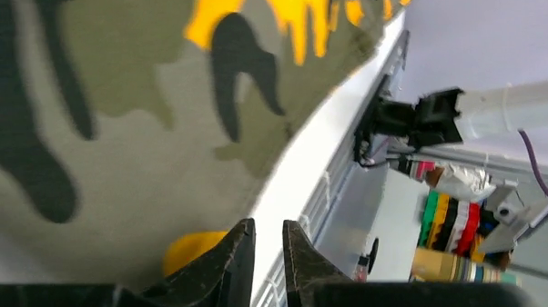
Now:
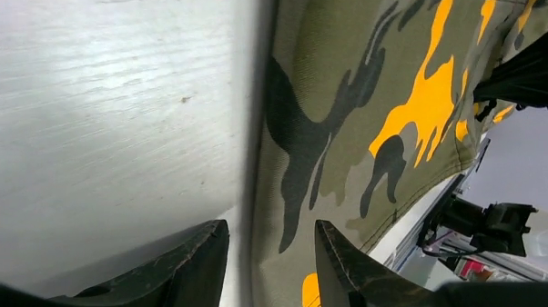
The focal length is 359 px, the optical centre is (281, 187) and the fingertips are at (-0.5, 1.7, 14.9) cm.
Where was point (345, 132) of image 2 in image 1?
[106, 3]
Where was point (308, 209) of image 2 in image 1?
[78, 139]
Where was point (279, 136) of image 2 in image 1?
out of view
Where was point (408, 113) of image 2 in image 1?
out of view
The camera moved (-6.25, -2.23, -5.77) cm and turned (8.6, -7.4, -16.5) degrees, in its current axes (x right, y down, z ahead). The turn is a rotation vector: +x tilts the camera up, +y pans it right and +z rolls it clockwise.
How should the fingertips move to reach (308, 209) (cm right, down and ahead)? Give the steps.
Same point in image 1: (78, 139)
Lens distortion: small
With the camera's turn undone = (78, 139) rotated by (-8.6, 7.4, 16.5) degrees = (150, 149)
Disparity in x = 150 - 308 = -158 px
Pixels from centre = 150 - 281 = -131 px
Depth = (focal length × move right - pixels from centre × move ahead) / disparity = (359 × (-6.25) - (-131) × (-5.77)) / (-158) = (-2243.75 - 755.87) / (-158) = -2999.62 / (-158) = 19.0 cm
Right of the camera = (x - centre x) × depth / focal length = (308 - 281) × 19.0 / 359 = 1.4 cm
Down from the camera = (y - centre y) × depth / focal length = (209 - 187) × 19.0 / 359 = 1.2 cm
From the fingertips = (right, down, depth) - fingertips = (1.4, 1.2, 19.0) - (-0.5, 1.7, 14.9) = (1.9, -0.5, 4.1) cm
Between the fingers? no
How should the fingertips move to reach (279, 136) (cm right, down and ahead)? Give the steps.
Same point in image 1: out of view, so can't triangulate
Depth ≈ 14.1 cm
Right of the camera = (x - centre x) × depth / focal length = (279 - 281) × 14.1 / 359 = -0.1 cm
Down from the camera = (y - centre y) × depth / focal length = (136 - 187) × 14.1 / 359 = -2.0 cm
From the fingertips = (right, down, depth) - fingertips = (-0.1, -2.0, 14.1) - (-0.5, 1.7, 14.9) = (0.4, -3.7, -0.8) cm
Between the fingers? no
